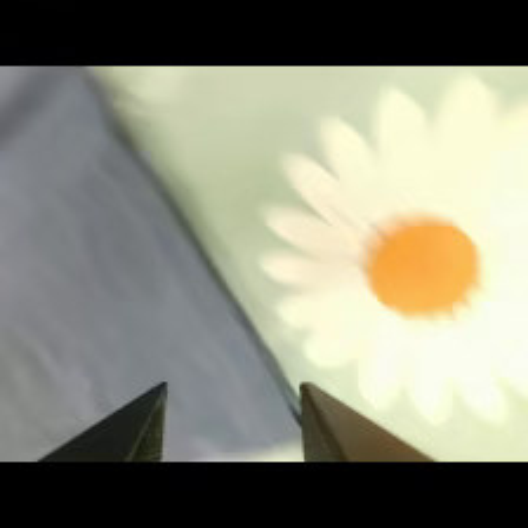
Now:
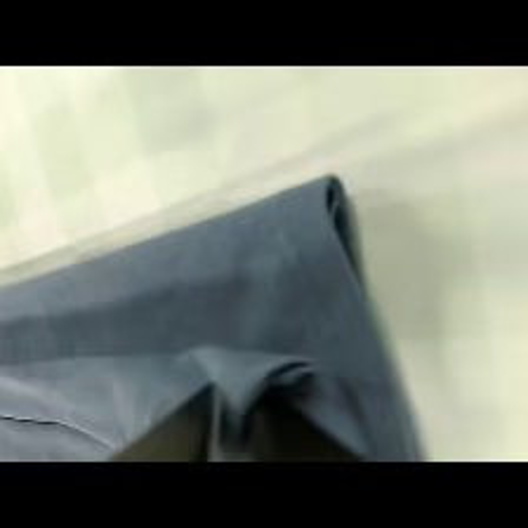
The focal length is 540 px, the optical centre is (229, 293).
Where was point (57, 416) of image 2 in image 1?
out of view
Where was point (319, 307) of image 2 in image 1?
out of view
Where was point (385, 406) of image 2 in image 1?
out of view
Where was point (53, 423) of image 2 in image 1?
out of view
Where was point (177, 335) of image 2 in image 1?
out of view
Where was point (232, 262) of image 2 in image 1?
out of view
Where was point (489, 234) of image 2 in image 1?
out of view
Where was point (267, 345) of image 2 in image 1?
out of view
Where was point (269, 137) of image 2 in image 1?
out of view
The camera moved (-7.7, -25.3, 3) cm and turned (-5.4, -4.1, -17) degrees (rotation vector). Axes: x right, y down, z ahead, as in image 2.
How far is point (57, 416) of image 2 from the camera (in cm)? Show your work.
Match in image 1: out of view, so can't triangulate
Depth by eye: about 32.0 cm
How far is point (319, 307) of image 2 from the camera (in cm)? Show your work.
Match in image 1: out of view, so can't triangulate
Depth by eye: about 19.6 cm
